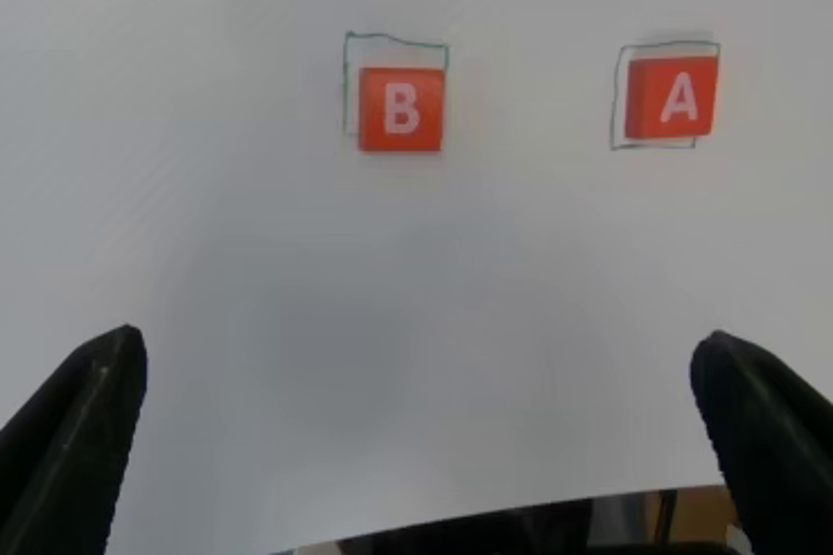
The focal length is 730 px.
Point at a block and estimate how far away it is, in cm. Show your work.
Location: (402, 91)
Edge pixels: (401, 68), (401, 150)
Size in pixels = 150 - 68 = 82 px
Actual size: about 2.8 cm
Depth = focal length * actual size / size in pixels = 730 * 2.8 / 82 = 24.9 cm
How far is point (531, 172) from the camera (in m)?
0.297
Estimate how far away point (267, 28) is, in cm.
26.5
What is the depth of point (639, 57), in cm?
28.6
